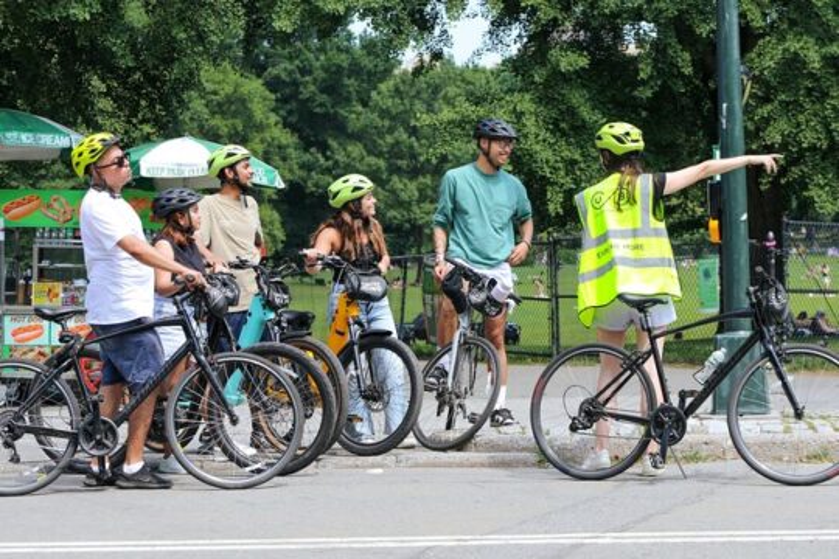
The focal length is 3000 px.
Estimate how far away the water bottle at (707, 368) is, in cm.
1668.7
